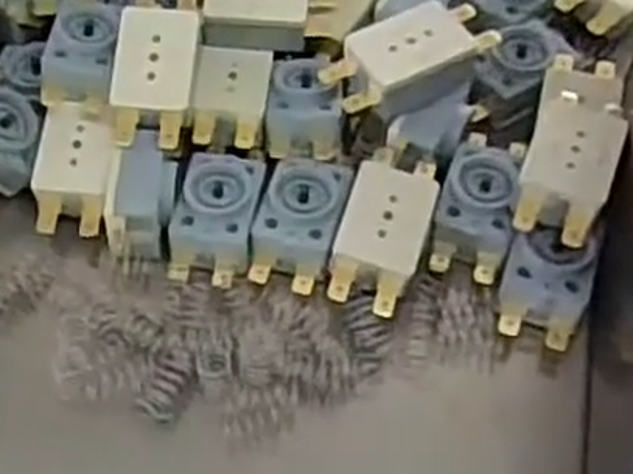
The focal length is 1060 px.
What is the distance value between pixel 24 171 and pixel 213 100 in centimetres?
7.1

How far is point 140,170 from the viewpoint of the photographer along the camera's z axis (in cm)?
34.9

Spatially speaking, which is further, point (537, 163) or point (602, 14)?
point (602, 14)

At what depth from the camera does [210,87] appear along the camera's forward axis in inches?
14.86

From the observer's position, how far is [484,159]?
1.195ft

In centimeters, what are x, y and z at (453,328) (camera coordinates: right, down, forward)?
(4.4, 3.0, 34.8)

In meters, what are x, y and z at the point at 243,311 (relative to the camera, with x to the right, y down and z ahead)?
(-0.024, 0.024, 0.341)

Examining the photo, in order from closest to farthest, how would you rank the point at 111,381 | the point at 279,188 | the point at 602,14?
the point at 111,381, the point at 279,188, the point at 602,14

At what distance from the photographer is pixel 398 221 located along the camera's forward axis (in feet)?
1.131

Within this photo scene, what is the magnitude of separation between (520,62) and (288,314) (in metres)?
0.134

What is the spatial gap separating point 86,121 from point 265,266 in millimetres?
82

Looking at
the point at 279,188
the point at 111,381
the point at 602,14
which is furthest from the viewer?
the point at 602,14

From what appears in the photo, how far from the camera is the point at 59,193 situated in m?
0.356

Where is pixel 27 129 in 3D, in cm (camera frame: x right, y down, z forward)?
(-10.1, -3.8, 36.3)

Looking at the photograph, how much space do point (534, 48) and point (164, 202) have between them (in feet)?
0.498

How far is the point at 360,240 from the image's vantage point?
341 millimetres

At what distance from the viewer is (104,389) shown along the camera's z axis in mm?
322

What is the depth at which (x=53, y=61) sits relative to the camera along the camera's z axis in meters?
0.363

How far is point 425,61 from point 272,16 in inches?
2.51

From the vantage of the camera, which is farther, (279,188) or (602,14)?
(602,14)

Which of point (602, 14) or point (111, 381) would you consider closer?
point (111, 381)

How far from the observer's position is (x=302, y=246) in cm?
34.5

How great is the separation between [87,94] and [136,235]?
0.058m
